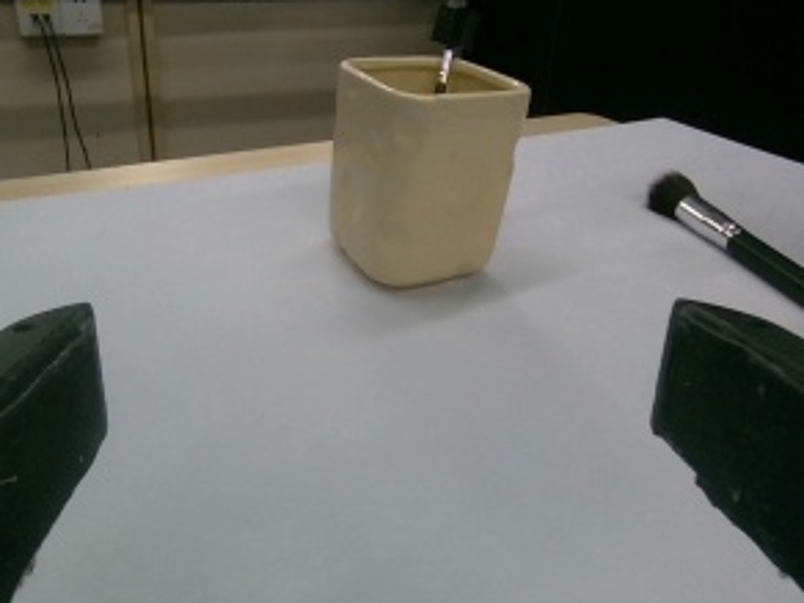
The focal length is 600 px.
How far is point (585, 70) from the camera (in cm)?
138.8
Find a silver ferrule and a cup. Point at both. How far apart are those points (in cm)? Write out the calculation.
Silver ferrule: pixel (697, 213), depth ~ 41.7 cm
Cup: pixel (422, 147), depth ~ 28.4 cm
Difference across the image ~ 21.7 cm
Depth difference = 41.7 - 28.4 = 13.3 cm
Distance = sqrt(difference across the image**2 + depth difference**2) = sqrt(21.7**2 + 13.3**2) = 25.5 cm
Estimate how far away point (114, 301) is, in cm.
31.0
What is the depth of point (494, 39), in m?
1.41
